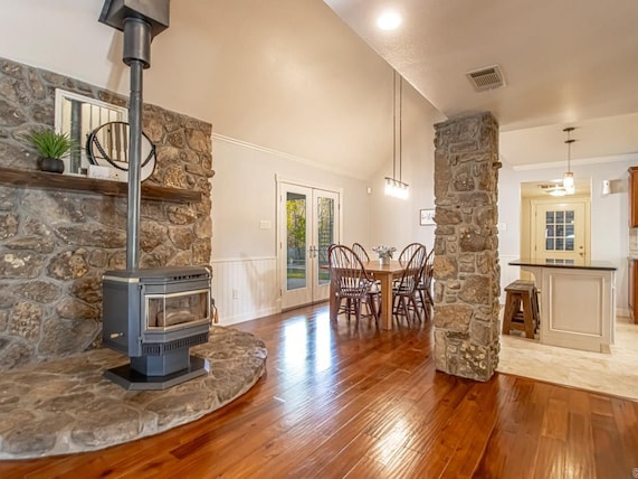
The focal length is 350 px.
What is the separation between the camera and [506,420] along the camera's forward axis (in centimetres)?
216

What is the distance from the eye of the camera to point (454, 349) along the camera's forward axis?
2.90 meters

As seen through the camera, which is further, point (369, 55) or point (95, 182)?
point (369, 55)

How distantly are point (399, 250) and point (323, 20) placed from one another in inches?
174

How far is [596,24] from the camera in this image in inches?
65.8

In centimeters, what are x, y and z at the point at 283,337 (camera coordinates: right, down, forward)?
(-40, 111, 398)

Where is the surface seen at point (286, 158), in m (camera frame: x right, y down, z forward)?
(-0.50, -1.26, 5.43)

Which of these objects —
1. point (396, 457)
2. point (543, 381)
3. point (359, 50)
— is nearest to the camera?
point (396, 457)

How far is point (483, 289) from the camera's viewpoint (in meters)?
2.78

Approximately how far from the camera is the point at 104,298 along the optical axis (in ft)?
8.46

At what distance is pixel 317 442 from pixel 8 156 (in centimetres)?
301

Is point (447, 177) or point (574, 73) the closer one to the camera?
point (574, 73)

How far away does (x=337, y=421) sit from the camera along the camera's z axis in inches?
85.3

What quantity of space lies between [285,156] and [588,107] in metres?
3.80

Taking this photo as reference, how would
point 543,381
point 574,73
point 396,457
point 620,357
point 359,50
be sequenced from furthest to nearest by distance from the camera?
point 359,50, point 620,357, point 543,381, point 574,73, point 396,457

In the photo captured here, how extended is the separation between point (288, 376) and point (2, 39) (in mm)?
3285

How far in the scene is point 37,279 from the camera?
9.23 ft

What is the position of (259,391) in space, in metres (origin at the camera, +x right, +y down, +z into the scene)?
(-0.44, 1.13, 2.60)

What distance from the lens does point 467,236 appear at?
2863 millimetres

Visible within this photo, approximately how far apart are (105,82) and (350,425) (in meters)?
3.45

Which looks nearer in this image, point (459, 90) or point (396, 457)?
point (396, 457)

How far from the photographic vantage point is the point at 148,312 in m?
2.36

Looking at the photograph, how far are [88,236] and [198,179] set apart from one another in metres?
1.26
